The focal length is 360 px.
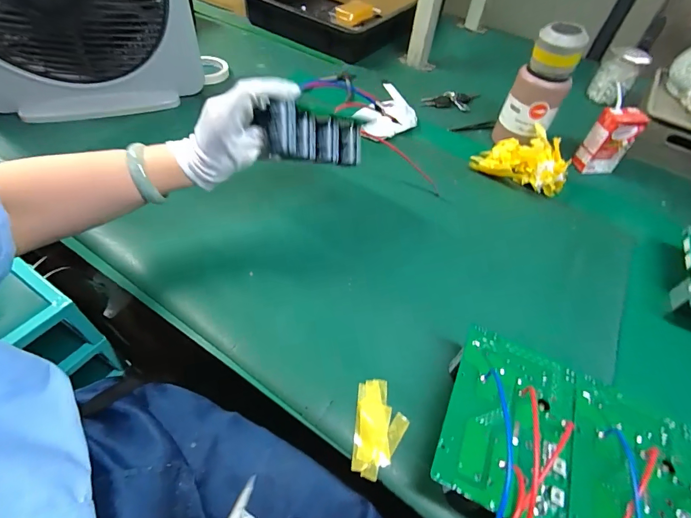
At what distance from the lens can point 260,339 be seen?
425 mm

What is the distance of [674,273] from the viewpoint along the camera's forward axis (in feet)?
1.78

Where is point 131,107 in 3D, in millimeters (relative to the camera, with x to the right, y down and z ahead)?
(-386, -273, 657)

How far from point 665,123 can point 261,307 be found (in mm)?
765

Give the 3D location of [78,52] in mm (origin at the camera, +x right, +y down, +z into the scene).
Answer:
(-432, -334, 589)

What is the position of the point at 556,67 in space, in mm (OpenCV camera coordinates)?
(341, -308, 588)

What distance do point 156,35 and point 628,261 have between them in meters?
0.84

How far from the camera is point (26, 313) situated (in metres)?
0.54

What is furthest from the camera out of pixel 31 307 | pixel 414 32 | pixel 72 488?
pixel 414 32

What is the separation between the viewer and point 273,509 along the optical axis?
0.38 metres

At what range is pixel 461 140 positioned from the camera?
2.338ft

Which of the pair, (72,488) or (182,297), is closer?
(72,488)

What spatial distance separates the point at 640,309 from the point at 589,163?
0.968ft

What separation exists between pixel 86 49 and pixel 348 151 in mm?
481

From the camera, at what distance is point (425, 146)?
68.2cm

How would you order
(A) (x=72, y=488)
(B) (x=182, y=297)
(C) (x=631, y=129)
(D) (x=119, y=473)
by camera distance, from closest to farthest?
(A) (x=72, y=488), (D) (x=119, y=473), (B) (x=182, y=297), (C) (x=631, y=129)

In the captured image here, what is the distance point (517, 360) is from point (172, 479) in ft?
1.22

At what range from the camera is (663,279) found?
21.09 inches

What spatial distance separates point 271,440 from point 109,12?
0.67m

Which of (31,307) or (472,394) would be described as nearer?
(472,394)

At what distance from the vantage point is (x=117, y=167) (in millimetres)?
386

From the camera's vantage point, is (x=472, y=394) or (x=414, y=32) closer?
(x=472, y=394)

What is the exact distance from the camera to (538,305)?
0.49 m
